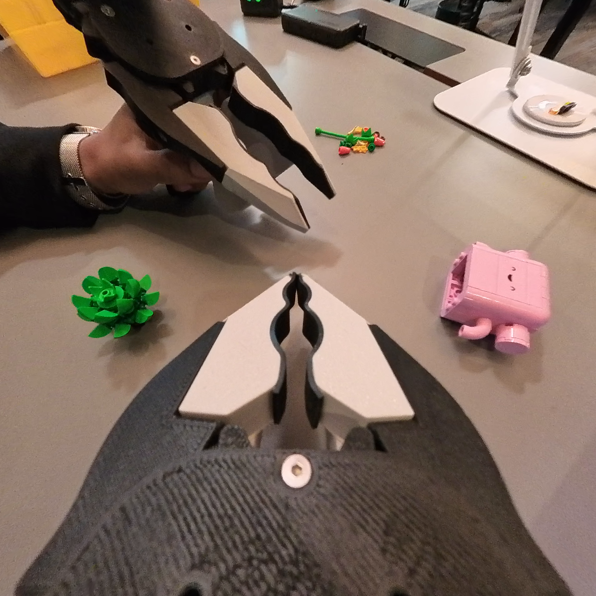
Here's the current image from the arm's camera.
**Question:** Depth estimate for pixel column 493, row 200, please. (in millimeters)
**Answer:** 235 millimeters

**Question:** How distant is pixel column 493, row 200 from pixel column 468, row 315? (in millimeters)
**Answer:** 147 millimeters

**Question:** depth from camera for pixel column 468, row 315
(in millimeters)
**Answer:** 161 millimeters

